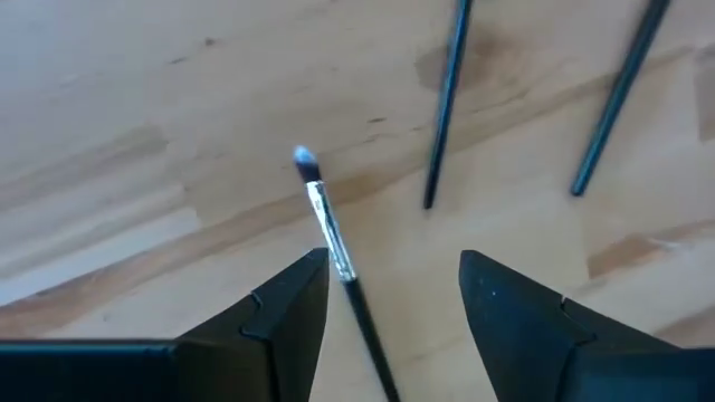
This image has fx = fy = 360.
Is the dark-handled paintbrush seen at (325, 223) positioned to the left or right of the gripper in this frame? left
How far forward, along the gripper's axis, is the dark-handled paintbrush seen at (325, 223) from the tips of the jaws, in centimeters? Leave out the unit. 3.1
